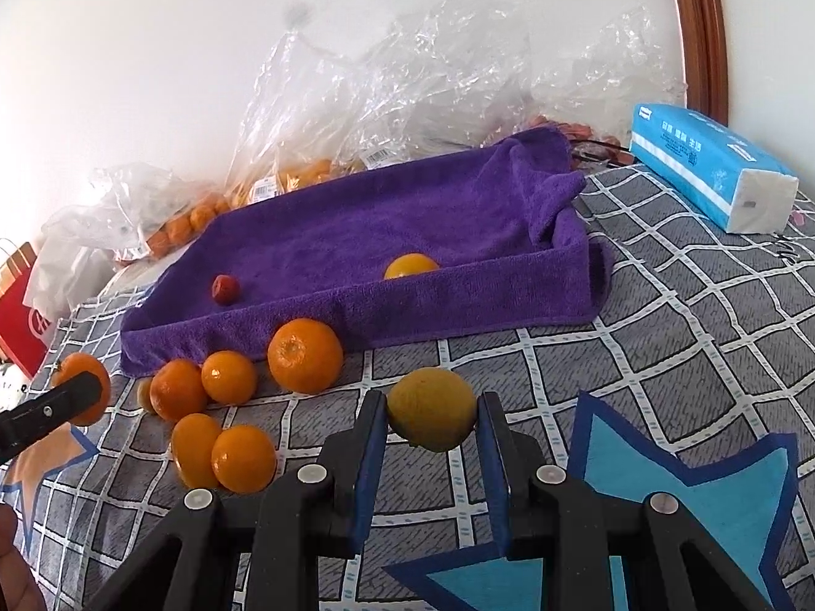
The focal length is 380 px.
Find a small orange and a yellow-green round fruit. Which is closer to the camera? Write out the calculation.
Small orange: pixel (302, 350), depth ≈ 18.1 cm
Yellow-green round fruit: pixel (432, 405), depth ≈ 10.2 cm
Compare the depths: 10.2 < 18.1
Answer: yellow-green round fruit
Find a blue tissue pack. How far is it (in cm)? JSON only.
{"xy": [740, 186], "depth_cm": 18.6}
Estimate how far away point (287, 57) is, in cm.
35.1
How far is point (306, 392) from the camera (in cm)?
18.6
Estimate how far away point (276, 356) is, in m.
0.184
